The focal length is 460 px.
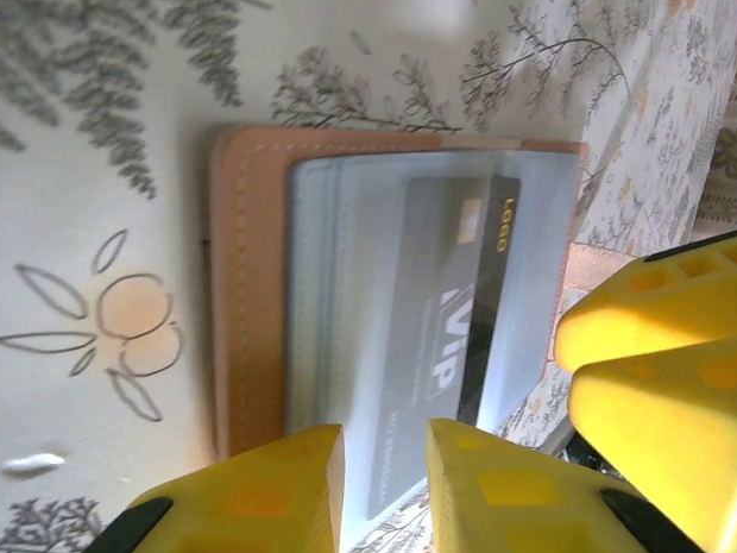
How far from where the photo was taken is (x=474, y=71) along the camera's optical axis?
11.9 centimetres

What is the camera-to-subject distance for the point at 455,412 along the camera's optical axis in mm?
140

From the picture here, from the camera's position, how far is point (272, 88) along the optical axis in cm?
7.7

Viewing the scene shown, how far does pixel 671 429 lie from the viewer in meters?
0.085

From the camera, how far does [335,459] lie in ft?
0.276

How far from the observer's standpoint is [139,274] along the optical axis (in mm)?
68

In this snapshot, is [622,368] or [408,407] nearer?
[622,368]

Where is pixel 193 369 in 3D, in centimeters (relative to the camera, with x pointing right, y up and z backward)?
(-3.0, -1.6, -7.9)

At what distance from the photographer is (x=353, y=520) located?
11.5cm

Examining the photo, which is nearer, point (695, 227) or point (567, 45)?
point (567, 45)

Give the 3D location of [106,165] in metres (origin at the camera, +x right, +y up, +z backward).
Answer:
(-0.035, 0.015, -0.061)

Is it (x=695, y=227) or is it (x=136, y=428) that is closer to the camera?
(x=136, y=428)

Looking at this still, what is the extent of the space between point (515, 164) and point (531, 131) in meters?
0.034

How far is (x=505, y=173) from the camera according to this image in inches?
4.86

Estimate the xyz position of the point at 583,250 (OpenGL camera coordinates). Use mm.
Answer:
(95, 12, -202)

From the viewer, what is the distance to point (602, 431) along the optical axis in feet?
0.326

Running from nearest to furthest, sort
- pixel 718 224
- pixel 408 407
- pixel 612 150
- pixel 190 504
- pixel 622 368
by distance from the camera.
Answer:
1. pixel 190 504
2. pixel 622 368
3. pixel 408 407
4. pixel 612 150
5. pixel 718 224

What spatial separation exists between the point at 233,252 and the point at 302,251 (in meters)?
0.012

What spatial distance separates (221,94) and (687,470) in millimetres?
105

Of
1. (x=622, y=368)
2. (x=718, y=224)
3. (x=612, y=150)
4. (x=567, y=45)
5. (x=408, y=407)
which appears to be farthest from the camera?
(x=718, y=224)

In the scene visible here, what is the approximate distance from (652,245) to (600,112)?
8.71 inches

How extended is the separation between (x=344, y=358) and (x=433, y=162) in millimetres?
45
